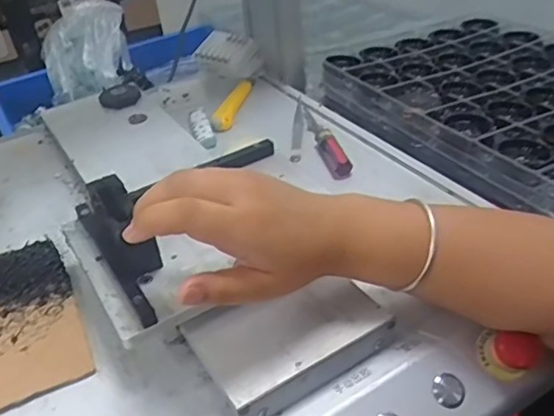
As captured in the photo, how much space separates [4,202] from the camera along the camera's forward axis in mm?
565

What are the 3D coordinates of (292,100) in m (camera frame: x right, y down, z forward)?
(0.018, -0.126, 0.663)

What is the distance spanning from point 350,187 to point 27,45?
0.68 metres

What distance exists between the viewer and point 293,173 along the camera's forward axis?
0.49 meters

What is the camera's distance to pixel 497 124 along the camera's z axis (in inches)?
20.51

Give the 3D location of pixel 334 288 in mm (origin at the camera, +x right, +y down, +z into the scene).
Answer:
(41, 57, 400)

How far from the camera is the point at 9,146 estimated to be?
2.204 feet

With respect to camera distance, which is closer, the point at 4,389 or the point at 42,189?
the point at 4,389

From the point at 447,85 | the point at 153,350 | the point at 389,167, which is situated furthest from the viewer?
the point at 447,85

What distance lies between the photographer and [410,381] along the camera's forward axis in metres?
0.37

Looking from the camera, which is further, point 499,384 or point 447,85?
point 447,85

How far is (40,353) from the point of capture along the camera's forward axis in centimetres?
39.6

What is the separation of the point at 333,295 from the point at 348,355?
0.149 ft

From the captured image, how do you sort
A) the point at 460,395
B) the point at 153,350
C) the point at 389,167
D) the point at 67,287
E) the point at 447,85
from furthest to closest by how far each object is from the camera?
the point at 447,85 > the point at 389,167 > the point at 67,287 > the point at 153,350 > the point at 460,395

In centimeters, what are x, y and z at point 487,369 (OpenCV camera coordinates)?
(14.1, 10.8, 37.9)

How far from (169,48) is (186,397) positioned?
25.81 inches

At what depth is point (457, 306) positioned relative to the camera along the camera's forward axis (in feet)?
1.22

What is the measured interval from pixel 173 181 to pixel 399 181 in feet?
0.88

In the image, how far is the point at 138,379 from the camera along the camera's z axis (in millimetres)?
381

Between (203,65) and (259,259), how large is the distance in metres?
0.43

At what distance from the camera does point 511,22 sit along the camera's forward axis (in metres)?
0.65

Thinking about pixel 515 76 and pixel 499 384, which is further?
pixel 515 76

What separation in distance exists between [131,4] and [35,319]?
0.69 meters
